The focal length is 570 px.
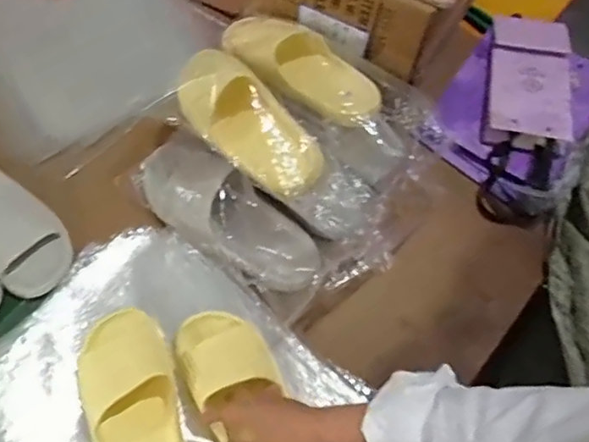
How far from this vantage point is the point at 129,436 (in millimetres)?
622

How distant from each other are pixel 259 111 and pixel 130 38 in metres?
0.483

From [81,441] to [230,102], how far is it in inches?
16.77

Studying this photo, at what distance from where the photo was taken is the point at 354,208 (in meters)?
0.675

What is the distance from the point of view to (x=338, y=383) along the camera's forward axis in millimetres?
688

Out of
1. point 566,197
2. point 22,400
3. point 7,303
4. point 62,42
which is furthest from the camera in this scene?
point 62,42

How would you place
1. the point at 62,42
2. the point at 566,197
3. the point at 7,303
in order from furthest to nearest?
the point at 62,42 > the point at 566,197 > the point at 7,303

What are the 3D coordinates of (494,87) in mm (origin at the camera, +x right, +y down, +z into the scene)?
(303, -204, 875)

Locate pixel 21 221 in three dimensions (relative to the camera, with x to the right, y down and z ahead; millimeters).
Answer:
(-363, 0, 744)

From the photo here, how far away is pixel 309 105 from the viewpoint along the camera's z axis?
75.1 cm

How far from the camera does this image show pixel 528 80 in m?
0.880

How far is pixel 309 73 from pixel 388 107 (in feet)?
0.370

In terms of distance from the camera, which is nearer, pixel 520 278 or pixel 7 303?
pixel 7 303

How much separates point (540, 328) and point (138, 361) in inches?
21.18

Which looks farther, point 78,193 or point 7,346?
point 78,193

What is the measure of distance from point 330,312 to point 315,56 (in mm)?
339

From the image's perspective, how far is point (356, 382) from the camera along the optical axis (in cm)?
69.3

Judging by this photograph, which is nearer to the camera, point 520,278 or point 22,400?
point 22,400

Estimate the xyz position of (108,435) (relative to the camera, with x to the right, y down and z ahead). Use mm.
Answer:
(-200, 229, 617)

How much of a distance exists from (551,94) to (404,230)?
309mm

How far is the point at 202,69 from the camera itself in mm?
759

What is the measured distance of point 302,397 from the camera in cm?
67.8

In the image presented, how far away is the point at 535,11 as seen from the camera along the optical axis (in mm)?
1163
